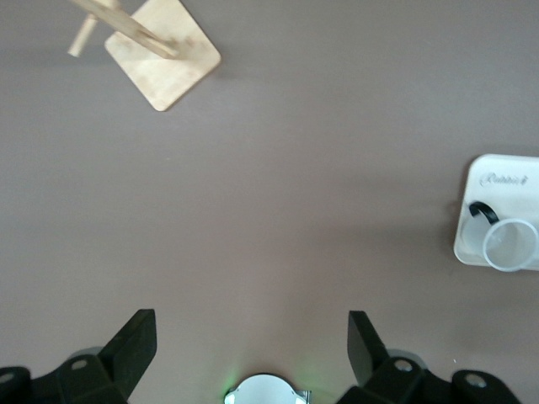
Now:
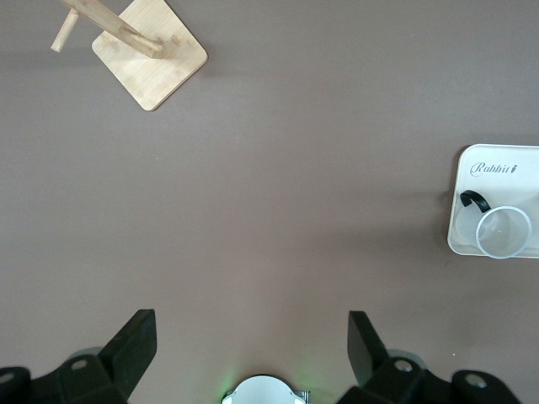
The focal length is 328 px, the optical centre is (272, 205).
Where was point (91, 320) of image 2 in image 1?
[99, 314]
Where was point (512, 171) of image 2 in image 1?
[522, 183]
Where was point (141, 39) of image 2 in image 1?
[156, 42]
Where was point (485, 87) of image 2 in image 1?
[499, 98]
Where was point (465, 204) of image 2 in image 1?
[473, 215]
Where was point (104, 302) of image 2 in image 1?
[111, 298]
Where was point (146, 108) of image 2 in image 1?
[158, 109]
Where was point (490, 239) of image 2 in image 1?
[497, 250]
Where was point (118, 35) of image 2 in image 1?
[133, 38]
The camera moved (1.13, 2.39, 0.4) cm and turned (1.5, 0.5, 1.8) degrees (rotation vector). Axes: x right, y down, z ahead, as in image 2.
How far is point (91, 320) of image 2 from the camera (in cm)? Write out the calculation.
Same point in image 1: (99, 314)
Lens distortion: small
Corrected for the turn = (99, 314) rotated by (-1.5, -0.5, -1.8) degrees = (97, 330)
Parallax in y = 330 - 320 = 10 px
Pixels from centre = 330 - 205 = 125 px
Depth = (focal length * move down - pixels from centre * move ahead) / parallax = (328 * 2.39 - 125 * 0.4) / 10 = (783.92 - 50) / 10 = 733.92 / 10 = 73.4 cm
